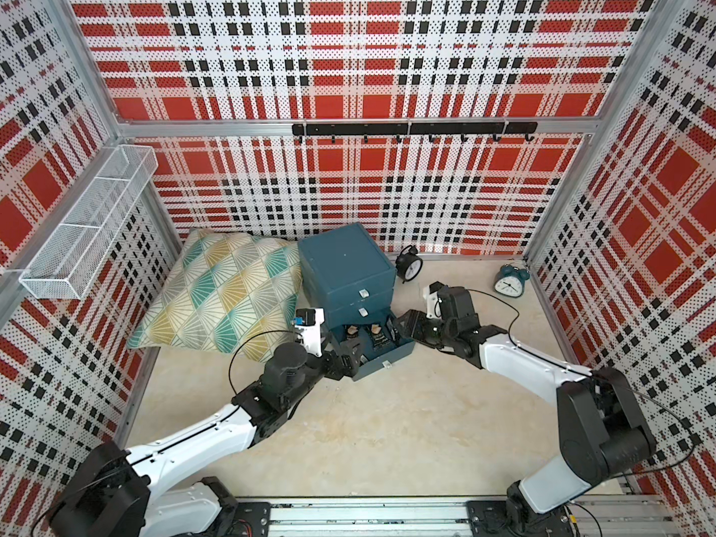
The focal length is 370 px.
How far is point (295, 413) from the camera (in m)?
0.697
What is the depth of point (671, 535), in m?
0.744
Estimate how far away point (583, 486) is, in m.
0.502
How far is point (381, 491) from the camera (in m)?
0.787
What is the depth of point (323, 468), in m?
0.826
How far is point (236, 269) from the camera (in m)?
0.981
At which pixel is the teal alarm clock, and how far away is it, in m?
(510, 280), 1.092 m
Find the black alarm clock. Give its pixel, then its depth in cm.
(408, 264), 112.3 cm
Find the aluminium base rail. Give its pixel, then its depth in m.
(602, 536), 0.679 m
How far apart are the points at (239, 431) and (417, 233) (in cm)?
90.8
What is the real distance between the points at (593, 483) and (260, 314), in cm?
71.7
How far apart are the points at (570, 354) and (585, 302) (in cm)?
15.8
